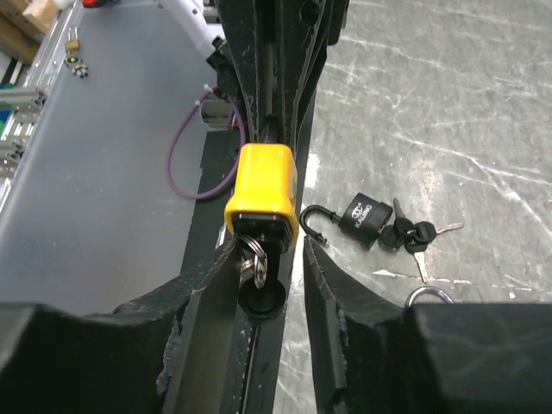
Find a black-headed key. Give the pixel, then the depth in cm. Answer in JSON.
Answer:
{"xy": [260, 297], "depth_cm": 15.0}

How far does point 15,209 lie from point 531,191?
79.4 cm

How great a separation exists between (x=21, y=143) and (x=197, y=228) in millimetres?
432

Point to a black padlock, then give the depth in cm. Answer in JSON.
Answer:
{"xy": [366, 215], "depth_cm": 41.7}

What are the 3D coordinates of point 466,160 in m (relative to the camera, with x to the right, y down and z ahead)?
(0.240, -0.058, 0.440)

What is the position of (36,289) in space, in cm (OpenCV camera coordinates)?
(-38.2, 13.1, 52.2)

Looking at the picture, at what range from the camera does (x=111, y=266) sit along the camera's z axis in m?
0.503

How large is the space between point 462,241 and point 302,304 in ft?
0.689

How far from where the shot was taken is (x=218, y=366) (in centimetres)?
10.0

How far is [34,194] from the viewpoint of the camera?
592mm

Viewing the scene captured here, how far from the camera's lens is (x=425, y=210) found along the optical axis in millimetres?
430

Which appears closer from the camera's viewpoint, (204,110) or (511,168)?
(511,168)

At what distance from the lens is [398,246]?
41.4 cm

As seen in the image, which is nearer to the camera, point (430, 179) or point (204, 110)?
point (430, 179)

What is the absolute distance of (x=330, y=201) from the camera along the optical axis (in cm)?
46.4

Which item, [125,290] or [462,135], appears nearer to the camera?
[462,135]

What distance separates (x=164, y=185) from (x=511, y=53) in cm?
54.5

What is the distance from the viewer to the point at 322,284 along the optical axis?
92 millimetres

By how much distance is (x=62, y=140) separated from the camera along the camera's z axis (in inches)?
24.48
